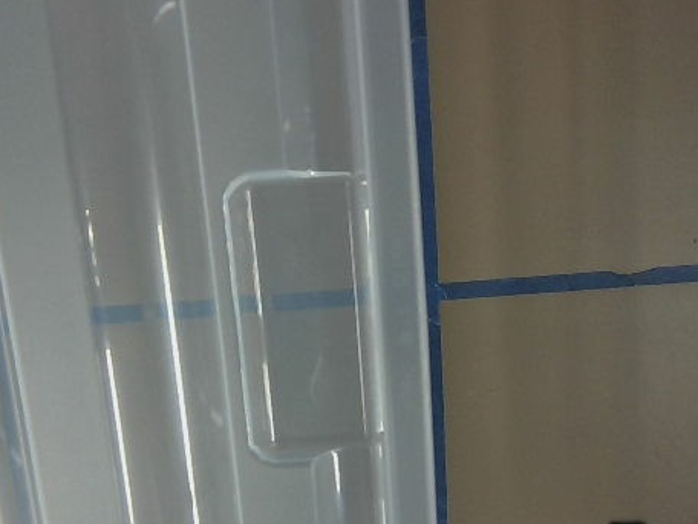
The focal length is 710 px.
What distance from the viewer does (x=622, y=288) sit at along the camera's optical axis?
406 millimetres

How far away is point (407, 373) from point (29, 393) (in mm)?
217

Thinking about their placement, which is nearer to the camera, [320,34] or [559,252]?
[320,34]

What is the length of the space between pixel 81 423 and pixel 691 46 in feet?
1.296

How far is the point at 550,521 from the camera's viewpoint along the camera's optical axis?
0.428m

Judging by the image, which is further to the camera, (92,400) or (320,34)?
(92,400)

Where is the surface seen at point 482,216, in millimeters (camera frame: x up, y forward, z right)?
(25, 395, 74)

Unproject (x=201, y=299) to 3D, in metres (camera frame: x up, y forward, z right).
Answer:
(-0.021, 0.397, -0.083)

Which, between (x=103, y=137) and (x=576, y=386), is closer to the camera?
(x=103, y=137)

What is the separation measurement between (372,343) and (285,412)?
6.5cm

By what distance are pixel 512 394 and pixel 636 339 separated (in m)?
0.077

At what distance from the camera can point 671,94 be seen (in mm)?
388

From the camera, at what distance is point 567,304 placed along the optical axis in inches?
15.97

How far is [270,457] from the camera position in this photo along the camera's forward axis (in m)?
0.414

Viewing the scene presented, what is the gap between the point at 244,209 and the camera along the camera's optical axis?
1.277ft

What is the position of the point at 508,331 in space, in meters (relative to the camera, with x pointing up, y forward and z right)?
(-0.040, 0.407, 0.091)

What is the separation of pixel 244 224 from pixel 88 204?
85 millimetres

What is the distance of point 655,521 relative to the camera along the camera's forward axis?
1.413ft

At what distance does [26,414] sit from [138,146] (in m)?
0.168

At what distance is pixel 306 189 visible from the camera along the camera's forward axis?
1.276 ft

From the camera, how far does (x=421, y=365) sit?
1.339 ft
